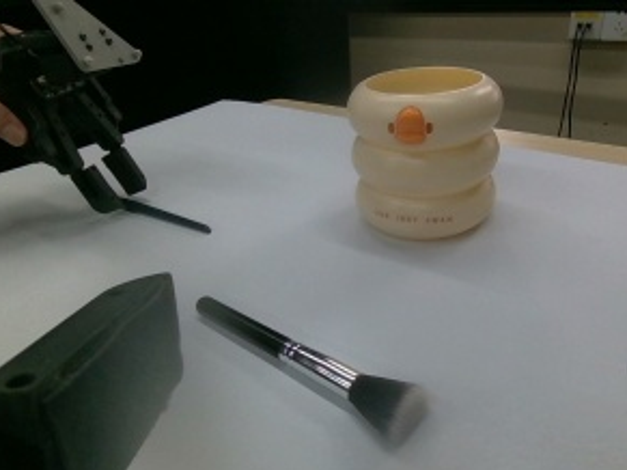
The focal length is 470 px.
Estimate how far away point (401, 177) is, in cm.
29.7
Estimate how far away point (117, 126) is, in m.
0.40
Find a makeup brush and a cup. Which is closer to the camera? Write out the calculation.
Makeup brush: pixel (388, 399), depth: about 19.2 cm
Cup: pixel (423, 108), depth: about 27.1 cm
Comparison: 19.2 < 27.1
Closer to the camera: makeup brush
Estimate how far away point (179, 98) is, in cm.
97.4
